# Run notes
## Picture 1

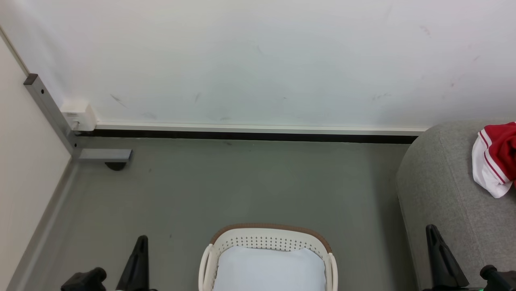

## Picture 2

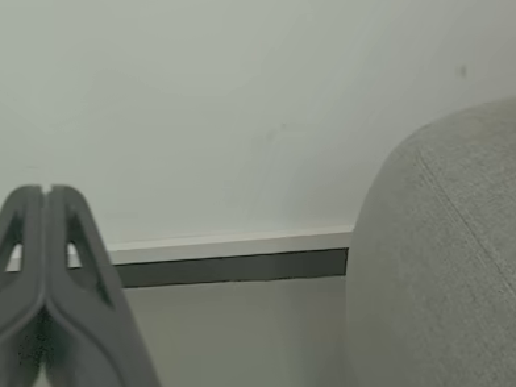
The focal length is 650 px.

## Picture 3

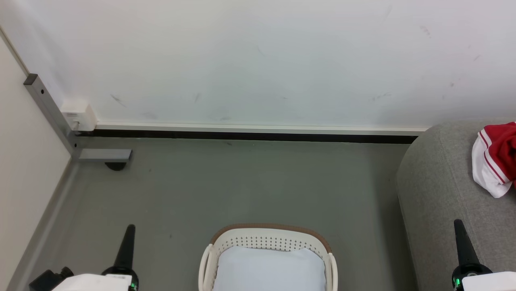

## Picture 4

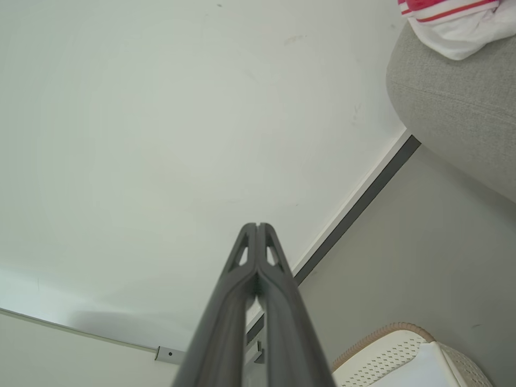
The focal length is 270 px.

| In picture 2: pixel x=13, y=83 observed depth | 704 millimetres |
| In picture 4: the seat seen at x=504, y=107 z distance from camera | 209 millimetres |
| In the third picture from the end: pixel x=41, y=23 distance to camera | 671 millimetres |
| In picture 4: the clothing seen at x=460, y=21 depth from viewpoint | 226 millimetres |
